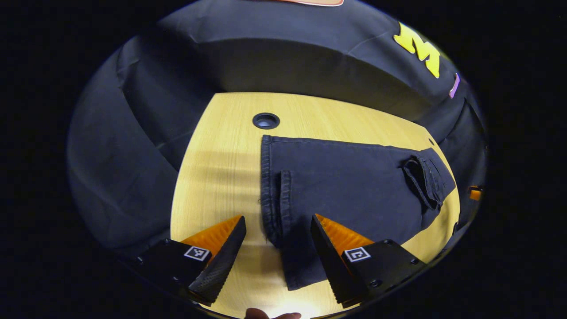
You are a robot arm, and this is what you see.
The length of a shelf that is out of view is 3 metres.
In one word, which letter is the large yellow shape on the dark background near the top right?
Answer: M
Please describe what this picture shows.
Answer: A fisheye view shows an open gripper with orange and black fingers above a dark folded garment lying on a light wooden table, with dark fabric surrounding the table.
If I'm looking through this camera, how far away is the table at column 212, row 146? No need to be exact.
Answer: 22cm
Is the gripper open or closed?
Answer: It is open.
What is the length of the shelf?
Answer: 3 metres
